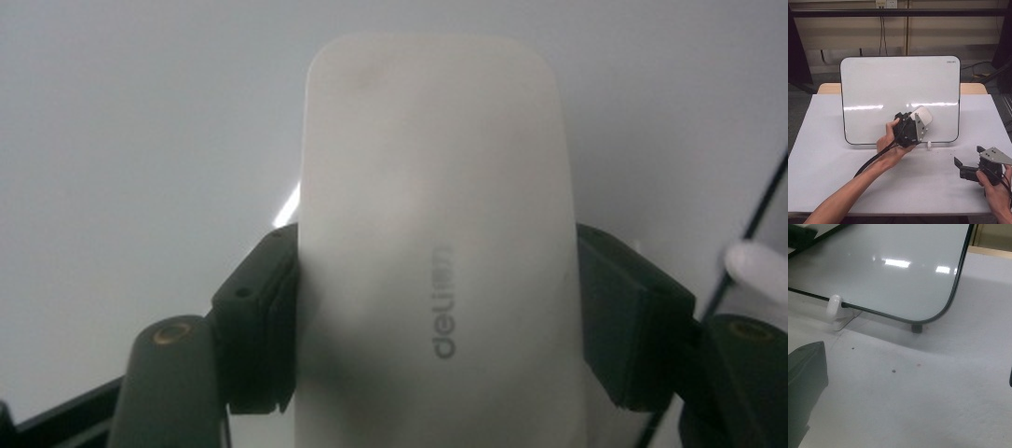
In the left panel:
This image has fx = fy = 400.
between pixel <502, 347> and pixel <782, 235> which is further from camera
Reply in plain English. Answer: In this photo, of pixel <502, 347> and pixel <782, 235>, the more distant one is pixel <782, 235>.
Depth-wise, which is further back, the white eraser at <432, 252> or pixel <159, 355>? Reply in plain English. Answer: Between the white eraser at <432, 252> and pixel <159, 355>, the object deeper in the scene is the white eraser at <432, 252>.
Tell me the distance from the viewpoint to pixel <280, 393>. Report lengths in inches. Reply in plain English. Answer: The distance from the camera to pixel <280, 393> is 2.9 in.
